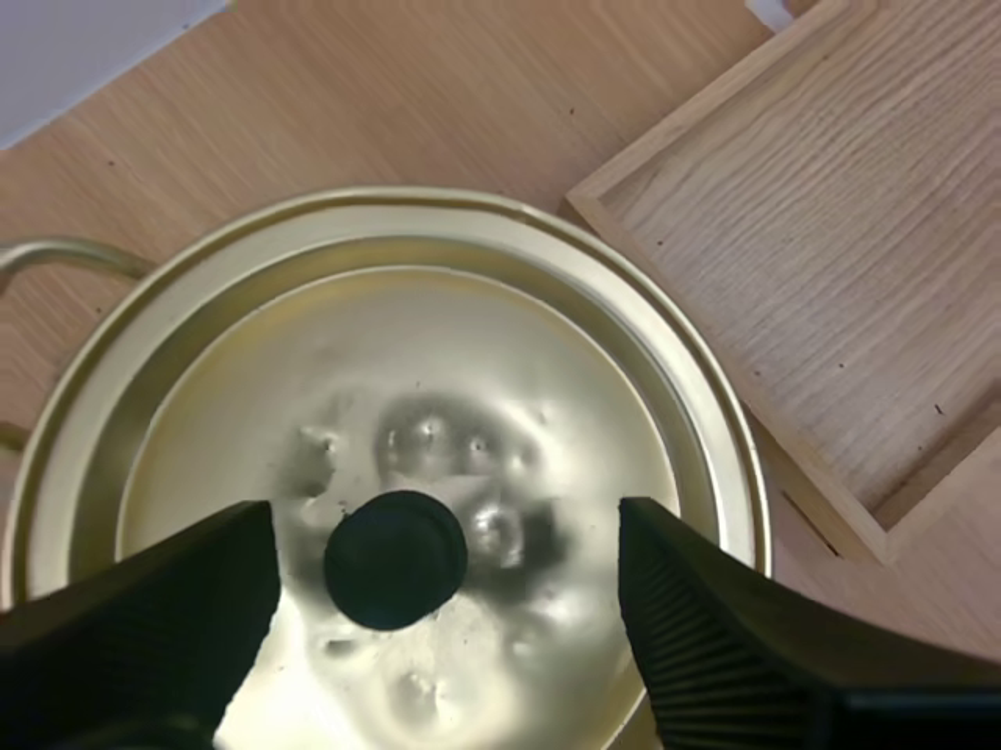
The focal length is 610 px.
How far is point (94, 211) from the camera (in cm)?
22.0
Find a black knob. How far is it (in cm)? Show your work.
Position in the image: (394, 557)
Edges: (333, 599), (457, 520)
Span in pixels = √((457 - 333)² + (599 - 520)²) = 147 px
Physical span ≈ 3.0 cm
Depth = focal length · physical span / span in pixels = 610 · 3.0 / 147 = 12.4 cm
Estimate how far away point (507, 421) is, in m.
0.144
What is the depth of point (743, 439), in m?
0.147
